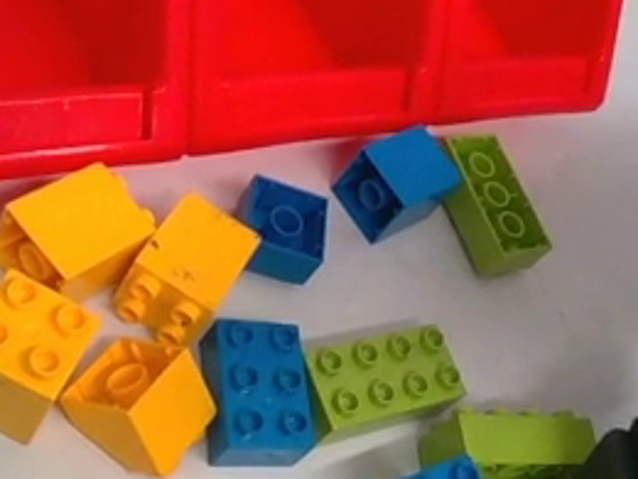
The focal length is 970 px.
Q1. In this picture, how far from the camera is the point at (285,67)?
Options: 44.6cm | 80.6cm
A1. 44.6cm

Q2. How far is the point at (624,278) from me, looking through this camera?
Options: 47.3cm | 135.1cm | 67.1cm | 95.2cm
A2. 47.3cm

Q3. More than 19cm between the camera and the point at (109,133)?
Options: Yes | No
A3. Yes

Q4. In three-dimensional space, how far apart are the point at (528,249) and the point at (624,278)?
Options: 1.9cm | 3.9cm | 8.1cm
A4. 8.1cm

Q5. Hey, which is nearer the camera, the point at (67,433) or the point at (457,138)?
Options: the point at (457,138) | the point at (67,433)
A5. the point at (67,433)

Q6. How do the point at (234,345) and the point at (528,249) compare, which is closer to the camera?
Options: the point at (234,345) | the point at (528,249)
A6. the point at (234,345)

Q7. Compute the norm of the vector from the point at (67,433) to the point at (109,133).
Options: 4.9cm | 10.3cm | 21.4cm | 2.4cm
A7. 10.3cm

